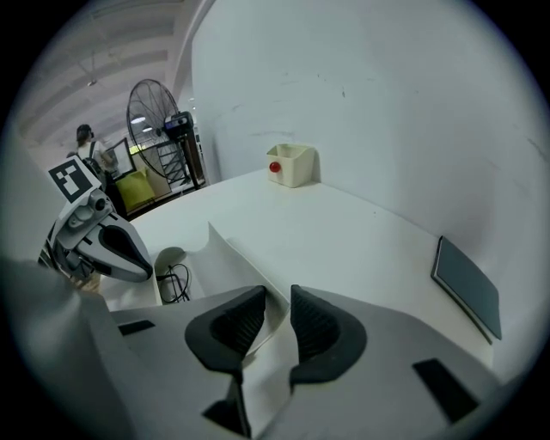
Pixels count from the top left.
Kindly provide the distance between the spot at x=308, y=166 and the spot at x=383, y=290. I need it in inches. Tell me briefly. Close to 14.2 inches.
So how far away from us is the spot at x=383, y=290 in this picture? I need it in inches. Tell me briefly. Depth: 5.4 inches.
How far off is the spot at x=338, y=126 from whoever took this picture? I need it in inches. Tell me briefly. Depth: 11.2 inches.
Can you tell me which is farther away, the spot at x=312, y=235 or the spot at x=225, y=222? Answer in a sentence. The spot at x=225, y=222 is deeper.
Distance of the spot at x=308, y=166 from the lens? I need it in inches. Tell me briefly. Somewhere near 14.9 inches.
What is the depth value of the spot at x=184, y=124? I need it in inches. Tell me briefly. About 24.9 inches from the camera.
